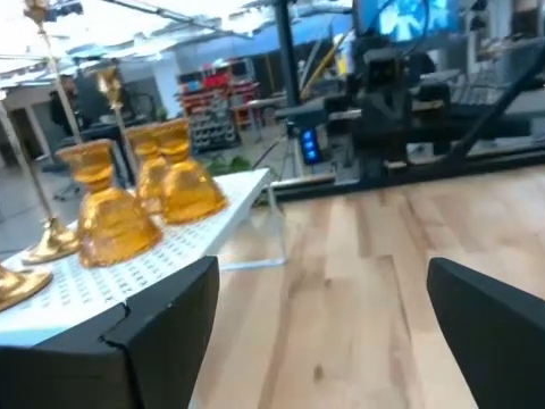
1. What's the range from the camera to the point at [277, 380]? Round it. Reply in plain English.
28 centimetres, roughly.
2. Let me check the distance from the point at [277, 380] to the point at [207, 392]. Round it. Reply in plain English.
The distance is about 5 centimetres.
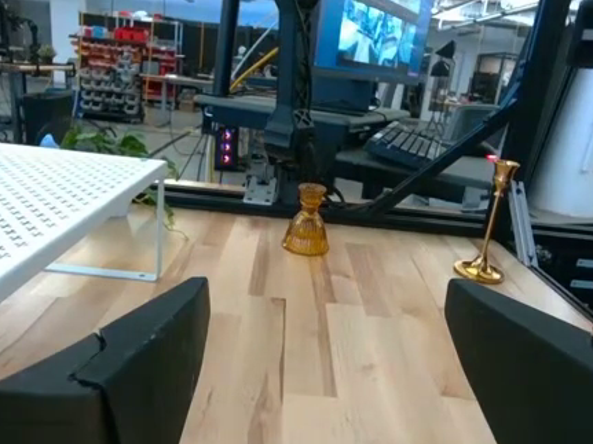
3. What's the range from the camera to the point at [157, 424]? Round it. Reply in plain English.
8 centimetres, roughly.
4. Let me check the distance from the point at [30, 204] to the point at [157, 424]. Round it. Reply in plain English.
The distance is about 30 centimetres.
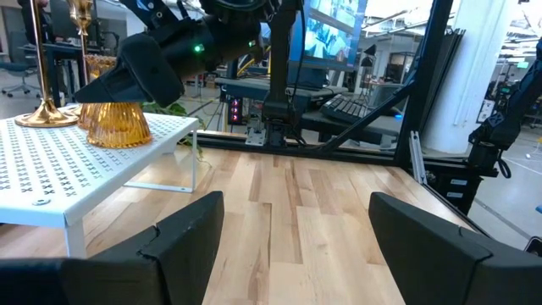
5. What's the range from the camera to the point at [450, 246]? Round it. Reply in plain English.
6 centimetres, roughly.
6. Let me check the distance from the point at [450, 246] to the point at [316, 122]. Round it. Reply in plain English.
The distance is about 104 centimetres.
